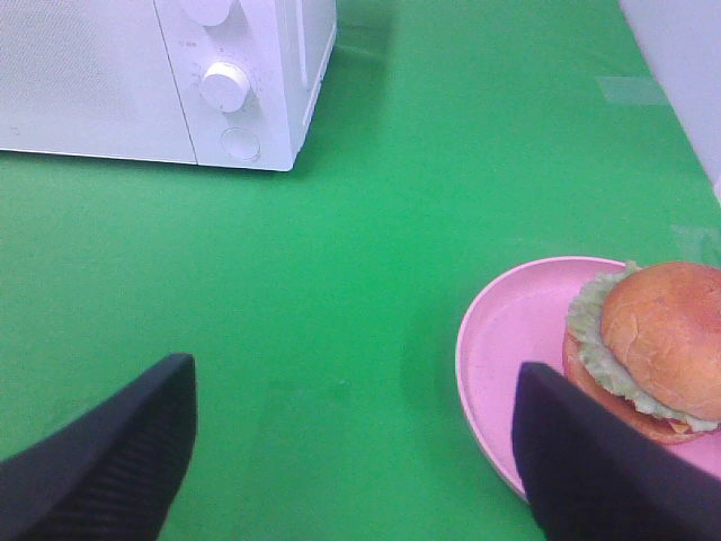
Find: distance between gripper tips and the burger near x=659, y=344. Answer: I'd put it at 272 millimeters.
